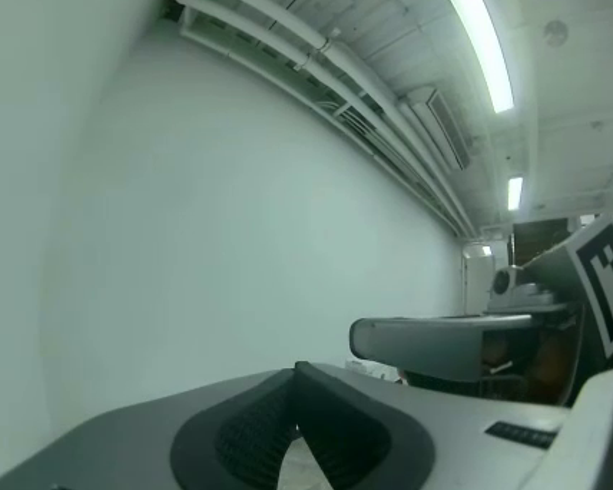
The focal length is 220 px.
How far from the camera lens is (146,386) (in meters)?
0.691

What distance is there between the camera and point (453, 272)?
3.664m

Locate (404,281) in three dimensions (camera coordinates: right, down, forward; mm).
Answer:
(1086, 391, 2257)

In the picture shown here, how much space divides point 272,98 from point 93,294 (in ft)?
5.153

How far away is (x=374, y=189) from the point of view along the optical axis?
2.042 meters

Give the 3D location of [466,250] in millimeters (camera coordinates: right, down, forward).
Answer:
(3698, 64, 4413)

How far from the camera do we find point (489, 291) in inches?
156.75

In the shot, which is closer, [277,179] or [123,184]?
[123,184]

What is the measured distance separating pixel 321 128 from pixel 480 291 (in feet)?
16.054

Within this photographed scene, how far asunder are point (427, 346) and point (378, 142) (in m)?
2.185

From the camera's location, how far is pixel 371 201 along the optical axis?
198.1 cm

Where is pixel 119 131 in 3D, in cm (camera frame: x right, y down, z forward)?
(-85.2, -55.2, 73.8)

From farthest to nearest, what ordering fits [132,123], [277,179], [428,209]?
[428,209], [277,179], [132,123]

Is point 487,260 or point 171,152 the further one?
point 487,260

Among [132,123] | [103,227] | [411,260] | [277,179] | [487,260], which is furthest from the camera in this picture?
[487,260]

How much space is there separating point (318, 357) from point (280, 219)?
94.8cm

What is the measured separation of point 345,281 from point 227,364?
101.6cm

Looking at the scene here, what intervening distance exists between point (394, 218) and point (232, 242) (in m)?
1.797

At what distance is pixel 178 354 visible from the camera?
0.812 metres

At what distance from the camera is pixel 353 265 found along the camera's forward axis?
1.683 m

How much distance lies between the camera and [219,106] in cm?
109.8

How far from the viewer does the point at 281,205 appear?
1.299 m

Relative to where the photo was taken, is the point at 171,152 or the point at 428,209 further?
the point at 428,209
